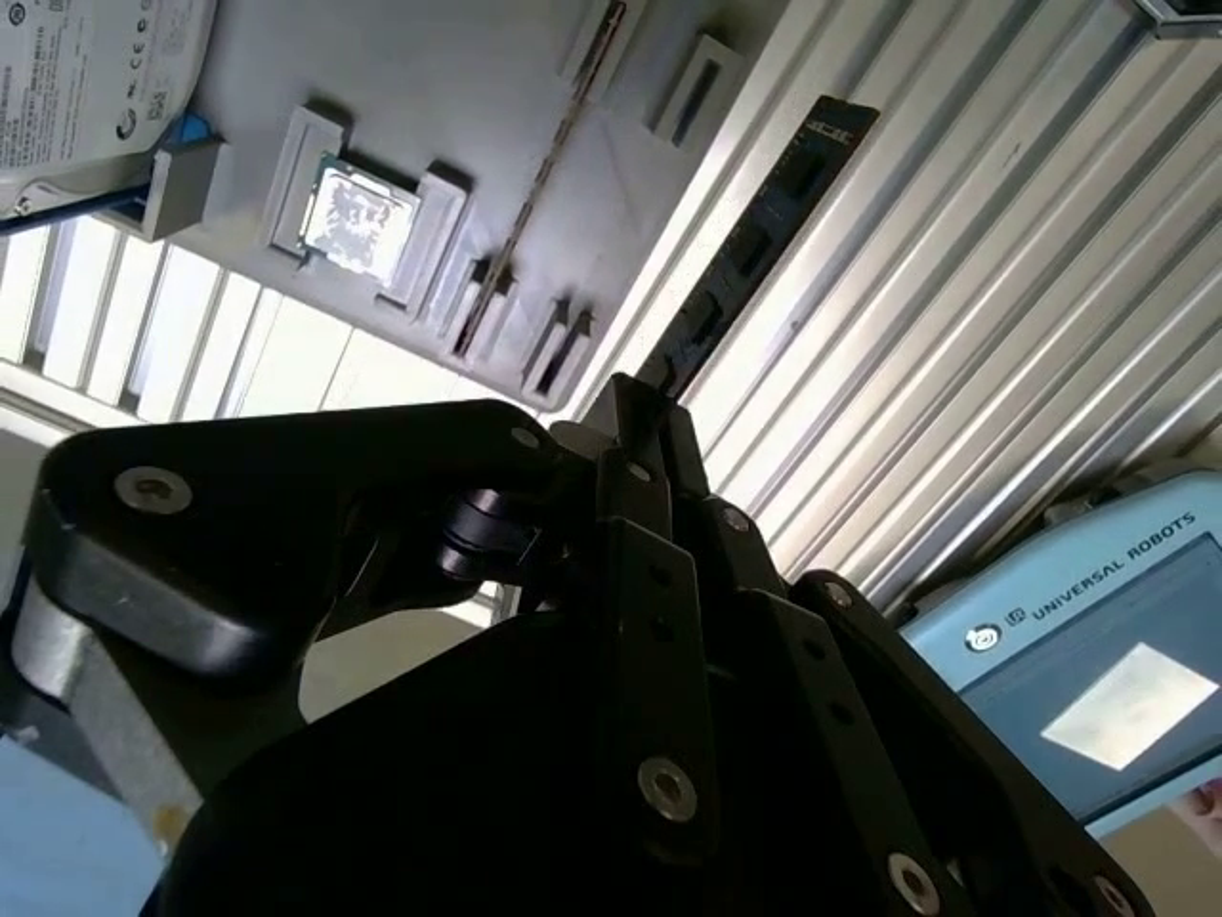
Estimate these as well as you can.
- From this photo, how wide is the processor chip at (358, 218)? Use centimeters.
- 4 centimeters
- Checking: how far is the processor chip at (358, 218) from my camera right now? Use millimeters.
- 276 millimeters
